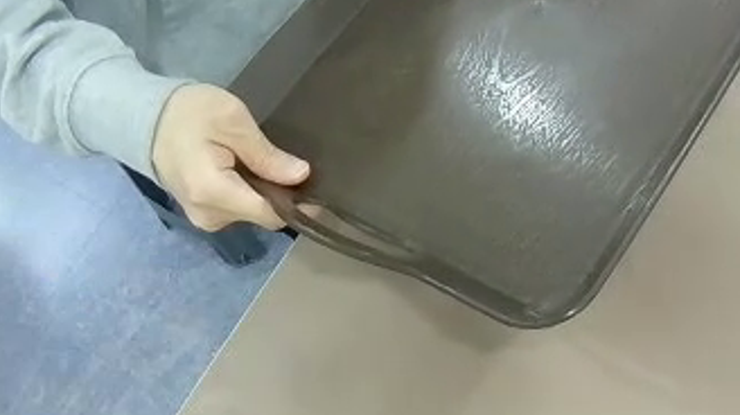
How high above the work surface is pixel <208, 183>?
It's 20.5cm up.
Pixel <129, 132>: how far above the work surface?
It's 21.7cm up.
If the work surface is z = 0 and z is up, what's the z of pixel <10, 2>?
It's 25.9cm up.
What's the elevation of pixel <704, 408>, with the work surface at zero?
Its height is 0.0cm.
